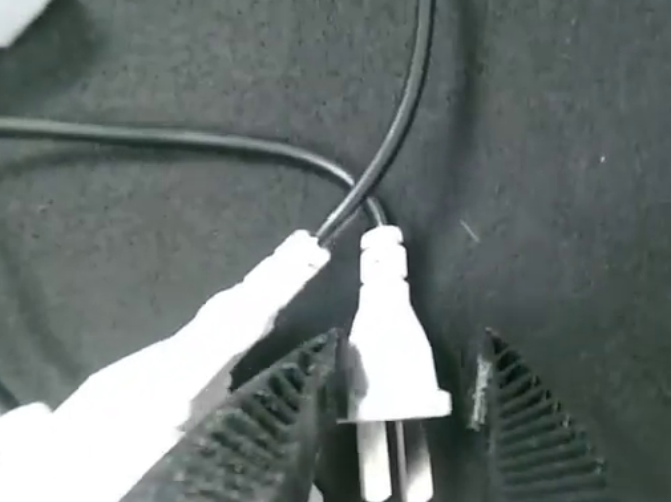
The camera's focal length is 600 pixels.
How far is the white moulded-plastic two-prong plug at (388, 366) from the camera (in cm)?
12.0
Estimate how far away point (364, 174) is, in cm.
12.5
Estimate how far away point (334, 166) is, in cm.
13.3
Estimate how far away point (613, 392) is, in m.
0.134
